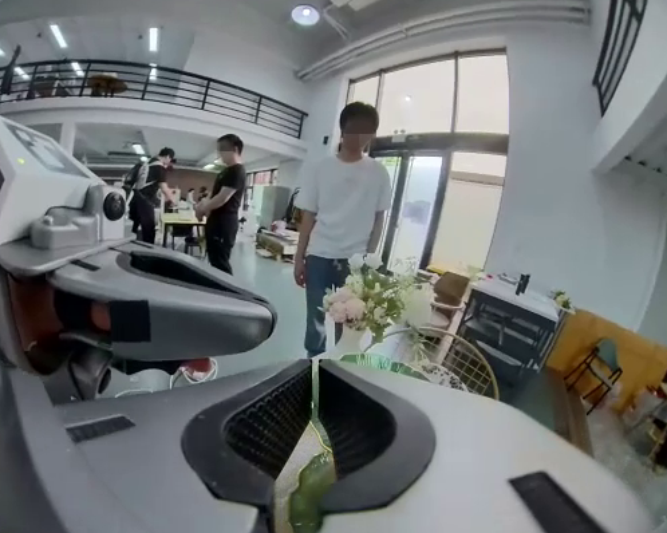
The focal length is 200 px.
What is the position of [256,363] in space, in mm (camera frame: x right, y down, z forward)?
(-546, 706, 1325)

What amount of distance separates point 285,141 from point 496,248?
185.91 inches

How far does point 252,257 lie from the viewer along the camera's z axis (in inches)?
143.22

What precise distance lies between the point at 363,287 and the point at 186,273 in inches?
14.09

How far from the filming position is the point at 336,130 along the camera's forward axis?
4.025 meters

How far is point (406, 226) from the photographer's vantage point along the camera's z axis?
3.490 metres

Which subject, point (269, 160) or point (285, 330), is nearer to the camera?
point (285, 330)

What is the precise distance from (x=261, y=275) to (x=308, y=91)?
4.976m

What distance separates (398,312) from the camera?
376 mm

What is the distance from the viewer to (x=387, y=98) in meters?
3.362

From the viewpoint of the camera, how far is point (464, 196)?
2822 millimetres

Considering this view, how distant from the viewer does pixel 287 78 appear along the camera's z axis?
3.792m

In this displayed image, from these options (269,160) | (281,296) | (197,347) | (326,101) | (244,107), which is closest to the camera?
(197,347)

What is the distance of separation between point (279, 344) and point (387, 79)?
5.128 meters

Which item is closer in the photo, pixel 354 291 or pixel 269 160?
pixel 354 291

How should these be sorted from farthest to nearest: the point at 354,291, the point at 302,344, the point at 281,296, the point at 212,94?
1. the point at 212,94
2. the point at 281,296
3. the point at 302,344
4. the point at 354,291

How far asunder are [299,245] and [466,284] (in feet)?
6.703

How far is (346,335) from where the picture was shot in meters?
0.471

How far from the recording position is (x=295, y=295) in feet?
8.422

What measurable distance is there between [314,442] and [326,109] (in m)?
5.547

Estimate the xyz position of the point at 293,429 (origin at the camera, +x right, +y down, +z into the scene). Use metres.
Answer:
(-0.019, 0.085, 0.089)

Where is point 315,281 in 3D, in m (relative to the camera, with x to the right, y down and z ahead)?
(-0.094, 0.081, 1.049)

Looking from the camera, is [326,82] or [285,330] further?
[326,82]
